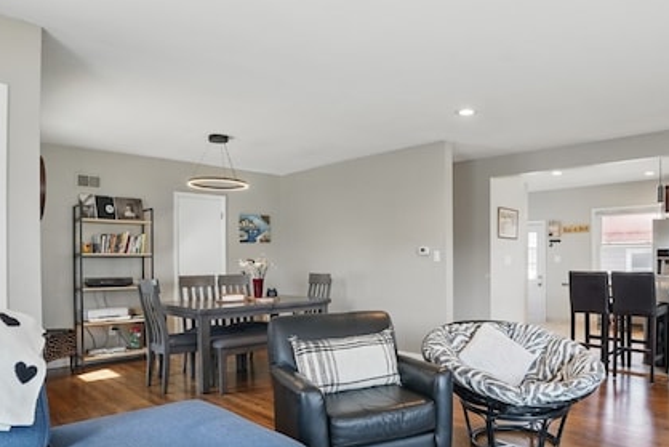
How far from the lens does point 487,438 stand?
2.92 meters

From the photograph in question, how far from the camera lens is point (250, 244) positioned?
7462mm

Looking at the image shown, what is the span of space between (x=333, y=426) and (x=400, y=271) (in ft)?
12.2

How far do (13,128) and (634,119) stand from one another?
14.9 feet

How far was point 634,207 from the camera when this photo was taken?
7775 mm

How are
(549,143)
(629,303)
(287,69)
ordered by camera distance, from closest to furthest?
1. (287,69)
2. (629,303)
3. (549,143)

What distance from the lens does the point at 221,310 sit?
14.6ft

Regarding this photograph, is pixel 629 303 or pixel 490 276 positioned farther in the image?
pixel 490 276

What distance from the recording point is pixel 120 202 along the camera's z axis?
6.24 meters

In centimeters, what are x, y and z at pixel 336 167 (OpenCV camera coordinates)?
(6, -73, 681)

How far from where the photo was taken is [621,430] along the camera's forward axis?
10.1 ft

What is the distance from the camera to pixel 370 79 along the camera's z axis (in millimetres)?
3615

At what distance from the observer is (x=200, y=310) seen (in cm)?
439

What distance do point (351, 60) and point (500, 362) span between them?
2125mm

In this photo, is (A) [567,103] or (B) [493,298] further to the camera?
(B) [493,298]

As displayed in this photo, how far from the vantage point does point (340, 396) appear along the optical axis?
253 cm

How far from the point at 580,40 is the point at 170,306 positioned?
154 inches

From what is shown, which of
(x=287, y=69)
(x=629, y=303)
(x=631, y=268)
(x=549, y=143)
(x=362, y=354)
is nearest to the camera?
(x=362, y=354)

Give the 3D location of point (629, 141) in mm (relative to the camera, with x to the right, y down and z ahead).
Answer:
(2993, -828, 4840)

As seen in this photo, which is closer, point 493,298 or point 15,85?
point 15,85

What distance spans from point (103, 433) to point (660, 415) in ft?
11.8

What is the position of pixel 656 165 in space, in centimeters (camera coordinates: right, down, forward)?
(445, -80, 652)

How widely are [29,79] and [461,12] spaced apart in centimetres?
229
